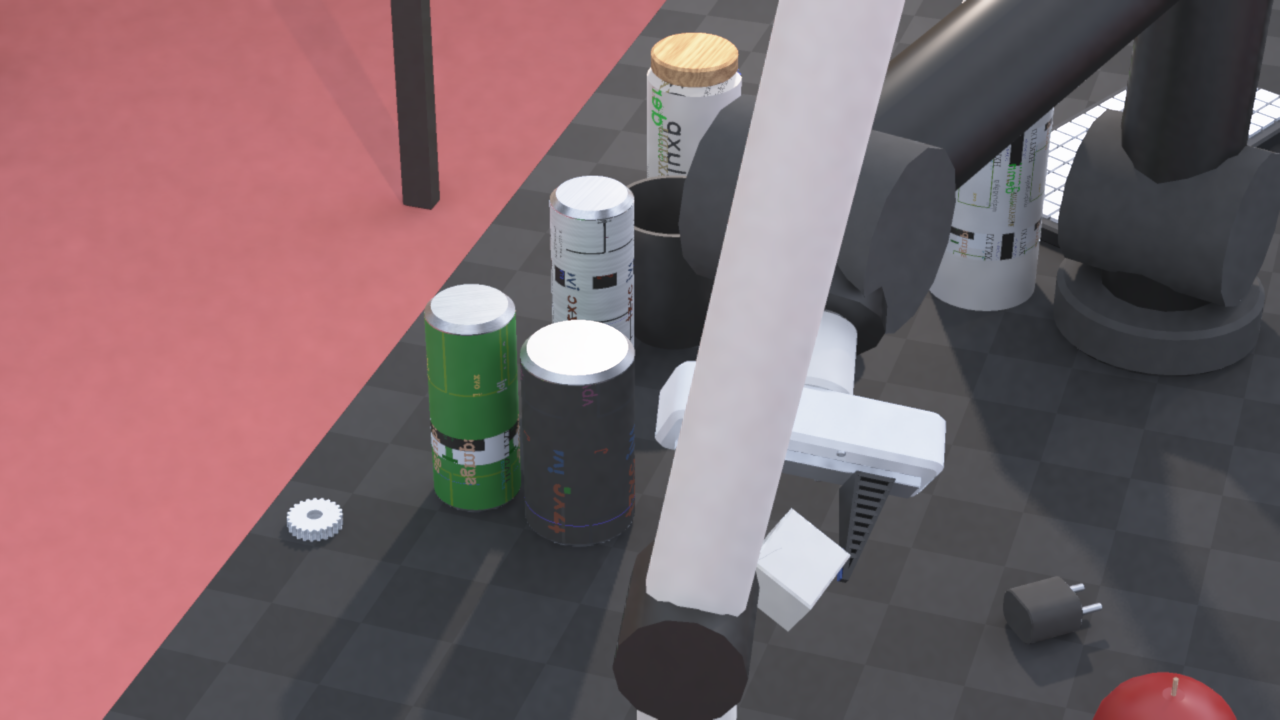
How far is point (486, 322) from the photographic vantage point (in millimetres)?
1371

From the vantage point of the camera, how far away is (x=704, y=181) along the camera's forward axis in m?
1.275

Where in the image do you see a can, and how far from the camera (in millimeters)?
(473, 397), 1391 millimeters

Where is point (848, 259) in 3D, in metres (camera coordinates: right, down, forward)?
(0.108, -0.052, 1.237)

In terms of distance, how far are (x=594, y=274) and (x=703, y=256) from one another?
0.707 feet

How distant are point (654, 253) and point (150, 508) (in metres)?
1.631

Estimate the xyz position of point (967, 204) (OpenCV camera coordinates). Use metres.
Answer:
(0.219, -0.104, 1.595)

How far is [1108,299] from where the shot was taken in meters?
1.581

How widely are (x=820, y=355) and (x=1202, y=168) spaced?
1.326ft

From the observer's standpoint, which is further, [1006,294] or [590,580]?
[1006,294]

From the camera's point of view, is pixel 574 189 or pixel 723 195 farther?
pixel 574 189

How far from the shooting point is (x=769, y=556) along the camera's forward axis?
1.186m

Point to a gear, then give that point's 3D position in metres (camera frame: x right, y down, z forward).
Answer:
(315, 519), at (-0.194, 0.095, 1.423)

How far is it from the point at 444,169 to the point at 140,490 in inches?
36.35

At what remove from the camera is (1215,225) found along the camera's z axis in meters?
1.504

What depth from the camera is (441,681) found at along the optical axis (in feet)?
4.302

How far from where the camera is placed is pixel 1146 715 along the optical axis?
1.187 metres

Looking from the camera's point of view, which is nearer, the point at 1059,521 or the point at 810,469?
the point at 810,469

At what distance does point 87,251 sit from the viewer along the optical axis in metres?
3.566
